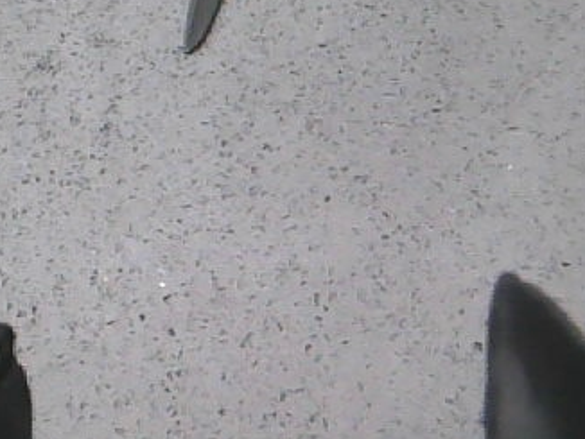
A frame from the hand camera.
<question>Using depth, how far is the point at 173,33 from the point at 252,88?
a) 0.004 metres
b) 0.009 metres
c) 0.019 metres
d) 0.039 metres</question>
<answer>d)</answer>
<question>the depth at the point at 8,162?
a) 0.292 metres
b) 0.147 metres
c) 0.074 metres
d) 0.580 metres</question>
<answer>a)</answer>
<question>i need the depth for the point at 411,194
a) 0.431 metres
b) 0.306 metres</question>
<answer>b)</answer>
<question>In three-dimensional space, how far apart are the point at 411,194 and the point at 8,162?
a) 0.029 metres
b) 0.063 metres
c) 0.137 metres</question>
<answer>c)</answer>
<question>What's the camera's distance to the point at 160,248?
a) 1.352 metres
b) 0.284 metres
c) 0.620 metres</question>
<answer>b)</answer>
<question>What's the depth to the point at 340,190?
a) 0.633 metres
b) 0.070 metres
c) 0.145 metres
d) 0.303 metres</question>
<answer>d)</answer>
<question>The point at 173,33 is how far from the camera?
a) 0.328 metres
b) 0.228 metres
c) 0.159 metres</question>
<answer>a)</answer>
